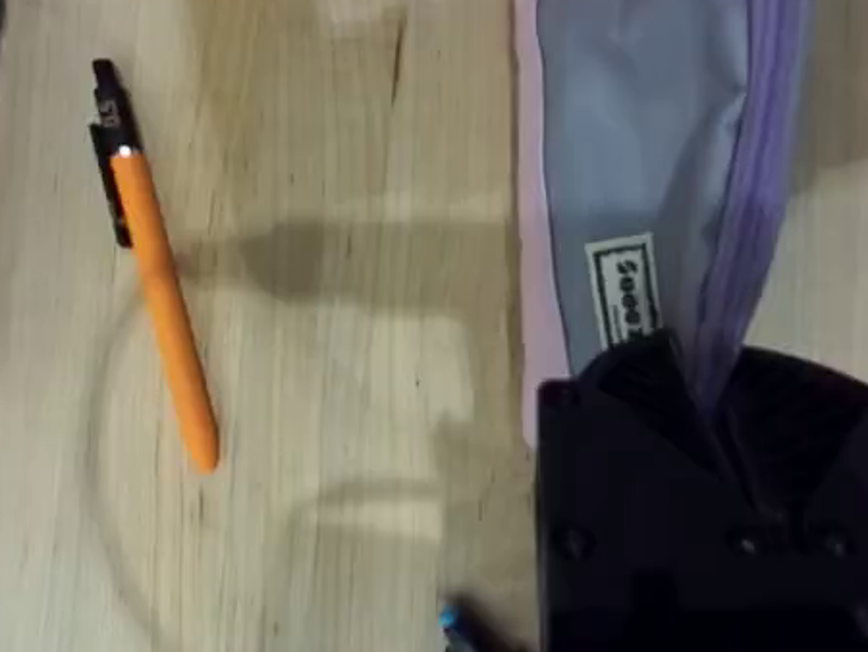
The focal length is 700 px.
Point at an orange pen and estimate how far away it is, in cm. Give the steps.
Pixel: (116, 134)
Endpoints: (94, 62), (206, 472)
Size in the image = sqrt((206 - 94)**2 + (472 - 62)**2) = 425 px
Physical size ~ 14.6 cm
Depth = focal length * physical size / size in the image = 700 * 14.6 / 425 = 24.0 cm
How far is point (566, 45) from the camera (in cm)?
21.5
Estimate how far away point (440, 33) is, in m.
0.260
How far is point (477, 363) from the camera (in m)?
0.258
